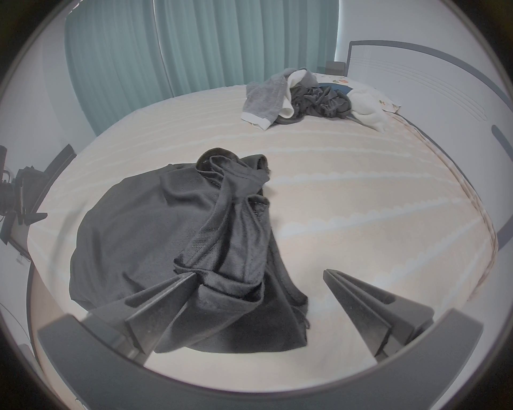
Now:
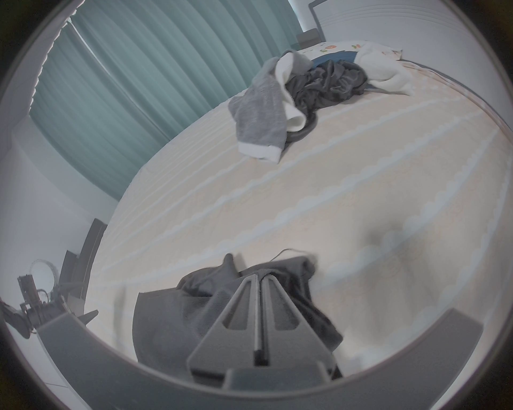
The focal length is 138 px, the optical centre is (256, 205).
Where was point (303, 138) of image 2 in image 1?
[288, 124]
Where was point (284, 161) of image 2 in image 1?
[269, 131]
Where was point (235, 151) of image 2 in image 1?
[237, 117]
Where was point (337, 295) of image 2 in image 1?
[277, 188]
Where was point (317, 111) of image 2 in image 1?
[305, 115]
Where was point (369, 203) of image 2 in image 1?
[310, 159]
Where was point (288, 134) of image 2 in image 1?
[278, 116]
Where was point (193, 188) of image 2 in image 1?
[194, 128]
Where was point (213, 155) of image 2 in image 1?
[219, 115]
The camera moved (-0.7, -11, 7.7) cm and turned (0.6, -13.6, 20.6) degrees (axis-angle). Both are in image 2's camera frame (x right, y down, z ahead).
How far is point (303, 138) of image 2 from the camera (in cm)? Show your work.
Same point in image 1: (288, 124)
Lens distortion: too large to triangulate
Depth by eye ≈ 21.5 cm
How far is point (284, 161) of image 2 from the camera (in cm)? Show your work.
Same point in image 1: (269, 131)
Lens distortion: too large to triangulate
Depth by eye ≈ 20.4 cm
